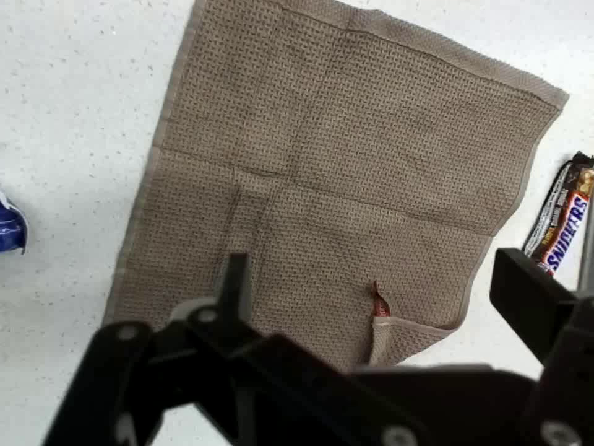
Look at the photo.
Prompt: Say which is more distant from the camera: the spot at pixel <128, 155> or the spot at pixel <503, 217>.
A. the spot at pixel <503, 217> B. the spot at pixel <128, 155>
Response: A

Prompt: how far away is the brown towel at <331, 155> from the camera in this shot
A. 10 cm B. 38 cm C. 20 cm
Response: B

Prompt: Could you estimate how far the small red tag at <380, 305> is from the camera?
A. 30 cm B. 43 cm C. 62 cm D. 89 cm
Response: B

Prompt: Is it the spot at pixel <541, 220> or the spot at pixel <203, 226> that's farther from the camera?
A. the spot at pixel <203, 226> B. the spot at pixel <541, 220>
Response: B

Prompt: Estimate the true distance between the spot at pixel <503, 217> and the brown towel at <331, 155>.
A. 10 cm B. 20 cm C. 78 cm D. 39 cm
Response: B

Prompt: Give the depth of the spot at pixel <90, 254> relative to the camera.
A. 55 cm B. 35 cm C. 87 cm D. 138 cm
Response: B

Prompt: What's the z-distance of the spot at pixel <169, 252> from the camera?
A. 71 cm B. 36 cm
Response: B

